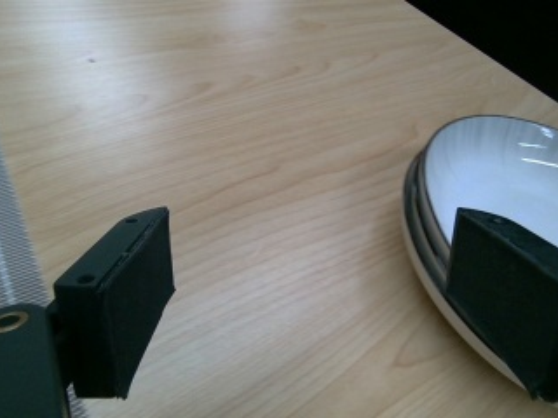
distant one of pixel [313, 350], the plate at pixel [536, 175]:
plate at pixel [536, 175]
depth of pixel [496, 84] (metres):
0.39
